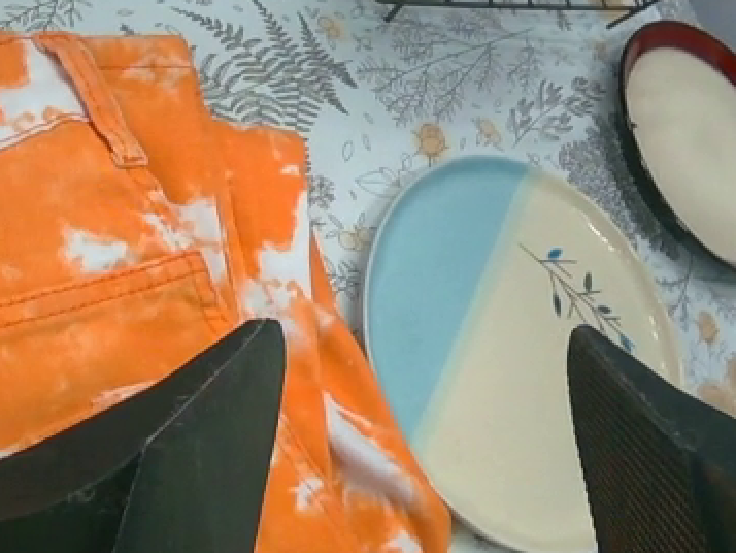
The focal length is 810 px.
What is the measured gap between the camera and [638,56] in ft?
1.791

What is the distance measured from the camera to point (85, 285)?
281mm

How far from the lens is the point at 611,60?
55.1 cm

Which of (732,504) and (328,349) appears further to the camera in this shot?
(328,349)

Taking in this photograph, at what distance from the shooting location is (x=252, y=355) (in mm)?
131

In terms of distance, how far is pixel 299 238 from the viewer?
0.340m

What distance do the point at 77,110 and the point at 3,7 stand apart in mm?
85

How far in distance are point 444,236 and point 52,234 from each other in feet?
0.640

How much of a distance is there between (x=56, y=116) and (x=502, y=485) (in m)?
0.246

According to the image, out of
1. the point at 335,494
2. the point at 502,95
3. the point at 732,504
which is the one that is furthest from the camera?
the point at 502,95

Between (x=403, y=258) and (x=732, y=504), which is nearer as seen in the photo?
(x=732, y=504)

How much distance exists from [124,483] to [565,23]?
52.0 cm

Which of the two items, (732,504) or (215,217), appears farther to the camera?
(215,217)

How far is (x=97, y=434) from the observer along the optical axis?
0.096m

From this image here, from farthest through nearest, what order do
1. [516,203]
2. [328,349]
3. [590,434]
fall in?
[516,203] > [328,349] > [590,434]

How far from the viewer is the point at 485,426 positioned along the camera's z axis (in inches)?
15.07

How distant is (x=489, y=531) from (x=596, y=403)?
10.05 inches

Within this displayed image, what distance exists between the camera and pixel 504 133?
0.469 m

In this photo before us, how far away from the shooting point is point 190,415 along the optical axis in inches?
3.98

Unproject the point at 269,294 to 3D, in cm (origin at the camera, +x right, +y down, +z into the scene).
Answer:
(-3.9, 0.7, 33.0)

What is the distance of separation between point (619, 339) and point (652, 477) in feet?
1.222

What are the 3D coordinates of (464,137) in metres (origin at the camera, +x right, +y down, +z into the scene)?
(0.055, -0.079, 0.451)

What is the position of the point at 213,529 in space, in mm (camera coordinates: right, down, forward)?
(-20, 34, 111)
